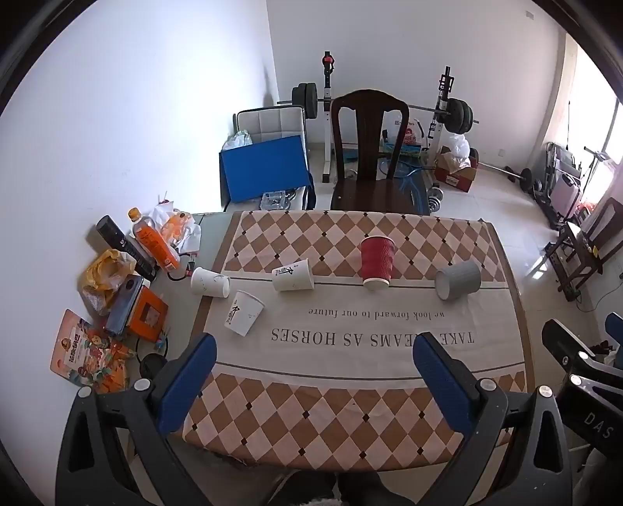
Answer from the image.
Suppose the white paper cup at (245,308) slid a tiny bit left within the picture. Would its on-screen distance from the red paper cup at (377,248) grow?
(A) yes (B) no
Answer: (A)
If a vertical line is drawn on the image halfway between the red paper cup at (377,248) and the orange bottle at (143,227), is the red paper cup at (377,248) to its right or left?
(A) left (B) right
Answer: (B)
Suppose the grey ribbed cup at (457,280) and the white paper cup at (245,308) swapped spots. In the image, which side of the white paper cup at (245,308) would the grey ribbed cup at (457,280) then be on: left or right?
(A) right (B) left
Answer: (B)
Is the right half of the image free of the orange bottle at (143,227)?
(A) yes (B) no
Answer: (A)
